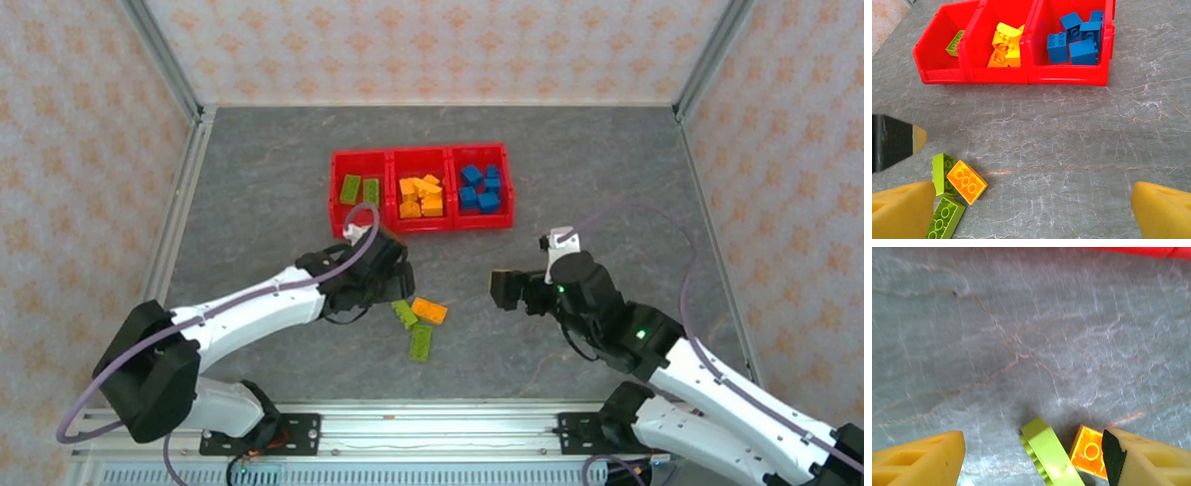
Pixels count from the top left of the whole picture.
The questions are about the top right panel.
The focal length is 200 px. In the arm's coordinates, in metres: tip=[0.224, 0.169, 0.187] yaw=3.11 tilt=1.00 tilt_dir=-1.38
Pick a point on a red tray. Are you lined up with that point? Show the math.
Red tray: pixel (1066, 74)
Going straight down, the gripper lands at: (1079, 213)
Gap right in the picture: about 0.006 m (as if seen from straight overhead; perspective puts the point's pixel left of the landing spot)
Gap up in the picture: about 0.182 m
Picture right, in the arm's axes = (cos(yaw), sin(yaw)) = (cos(3.11), sin(3.11)) = (-1.000, 0.032)
Picture up, in the arm's axes = (-sin(yaw), cos(yaw)) = (-0.032, -1.000)
Move = gap right * picture right + gap up * picture up = 0.006 * (-1.000, 0.032) + 0.182 * (-0.032, -1.000) = (-0.012, -0.182) m
Goal = tip + move = (0.224, 0.169) + (-0.012, -0.182) = (0.212, -0.013) m
Distance to move = sqrt((-0.012)^2 + (-0.182)^2) = 0.182 m
Lined up (within 0.02 m)? 0.182 >= 0.02, so no
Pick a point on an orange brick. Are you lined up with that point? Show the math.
Orange brick: pixel (967, 181)
Going straight down, the gripper lands at: (1079, 213)
Gap right in the picture: about -0.151 m
Gap up in the picture: about 0.041 m
Picture right, in the arm's axes = (cos(yaw), sin(yaw)) = (cos(3.11), sin(3.11)) = (-1.000, 0.032)
Picture up, in the arm's axes = (-sin(yaw), cos(yaw)) = (-0.032, -1.000)
Move = gap right * picture right + gap up * picture up = -0.151 * (-1.000, 0.032) + 0.041 * (-0.032, -1.000) = (0.150, -0.046) m
Goal = tip + move = (0.224, 0.169) + (0.150, -0.046) = (0.374, 0.123) m
Distance to move = sqrt(0.150^2 + (-0.046)^2) = 0.157 m
Lined up (within 0.02 m)? 0.157 >= 0.02, so no
